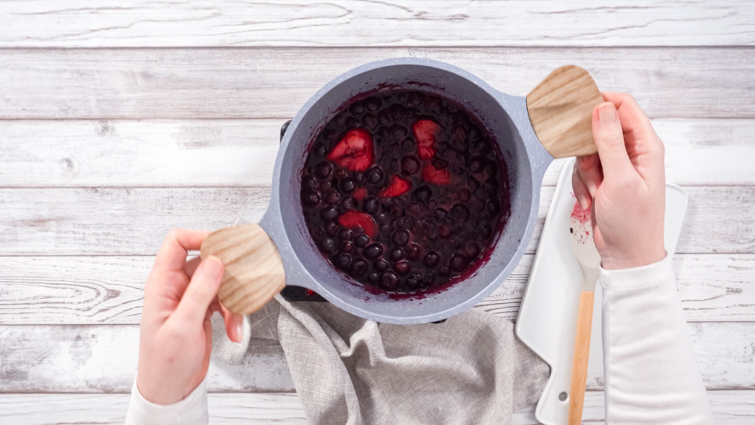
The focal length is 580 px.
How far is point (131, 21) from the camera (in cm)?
58.5
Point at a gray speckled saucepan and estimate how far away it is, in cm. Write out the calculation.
Location: (476, 103)
Opposite edges: (283, 260), (591, 82)
Size in the image = sqrt((591 - 283)**2 + (260 - 82)**2) = 356 px
Real size ~ 26.1 cm
Distance from the camera = focal length * real size / size in the image = 580 * 26.1 / 356 = 42.5 cm
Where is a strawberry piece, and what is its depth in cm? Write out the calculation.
Location: (354, 150)
Opposite edges: (333, 161), (372, 142)
Size in the image = sqrt((372 - 333)**2 + (161 - 142)**2) = 43 px
Real size ~ 3.5 cm
Distance from the camera = focal length * real size / size in the image = 580 * 3.5 / 43 = 47.2 cm
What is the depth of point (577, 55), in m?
0.586
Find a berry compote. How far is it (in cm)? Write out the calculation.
Location: (404, 191)
Opposite edges: (301, 193), (508, 189)
Size in the image = sqrt((508 - 301)**2 + (193 - 189)**2) = 207 px
Real size ~ 16.9 cm
Distance from the camera = focal length * real size / size in the image = 580 * 16.9 / 207 = 47.4 cm
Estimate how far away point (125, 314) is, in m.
0.599
